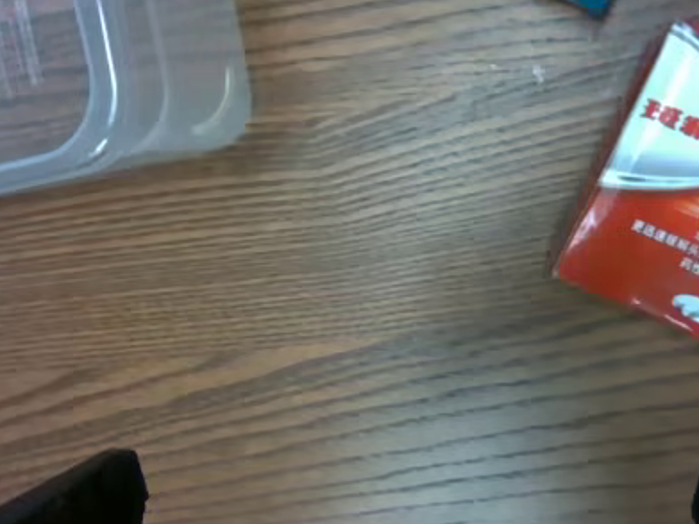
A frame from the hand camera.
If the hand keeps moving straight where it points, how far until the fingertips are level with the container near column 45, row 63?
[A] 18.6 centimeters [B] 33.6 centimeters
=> [A] 18.6 centimeters
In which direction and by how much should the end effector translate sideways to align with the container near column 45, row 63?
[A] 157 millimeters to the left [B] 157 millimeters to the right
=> [A] 157 millimeters to the left
